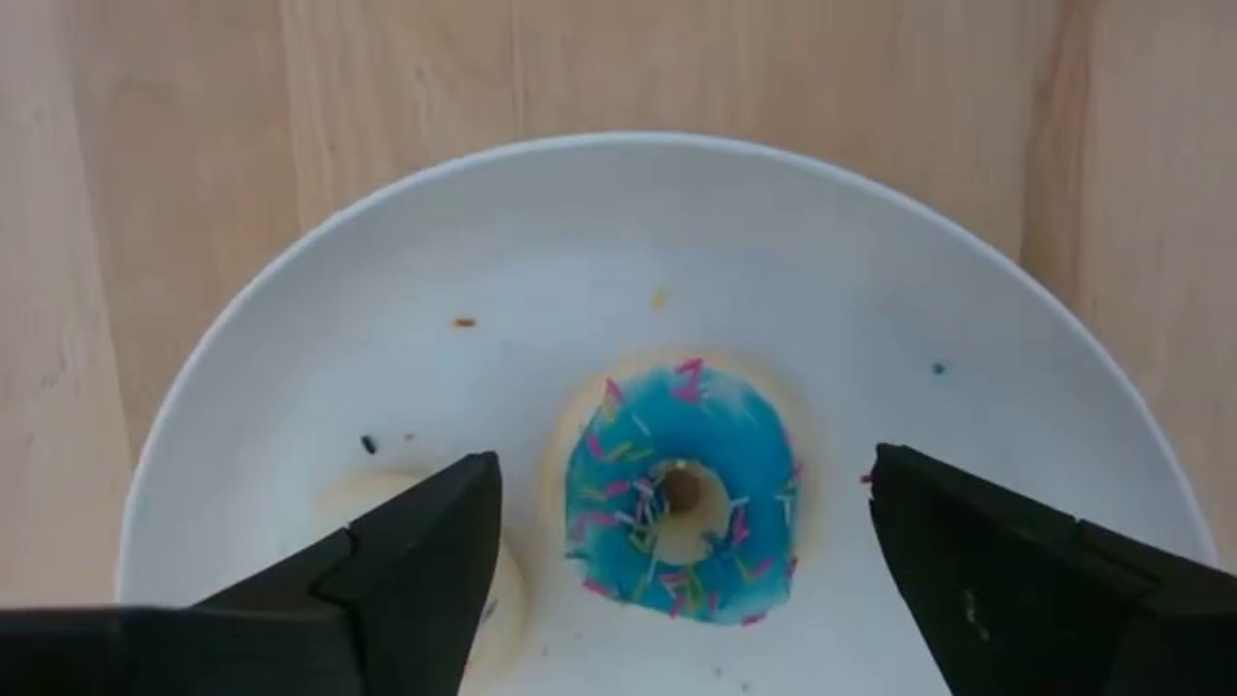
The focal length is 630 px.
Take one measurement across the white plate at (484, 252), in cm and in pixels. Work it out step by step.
Actual size: about 16.2 cm
Edges: (159, 414), (1149, 414)
Apparent size = 1149 - 159 = 990 px
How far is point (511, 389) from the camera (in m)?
0.124
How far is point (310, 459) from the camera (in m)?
0.129
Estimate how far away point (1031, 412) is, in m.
0.106
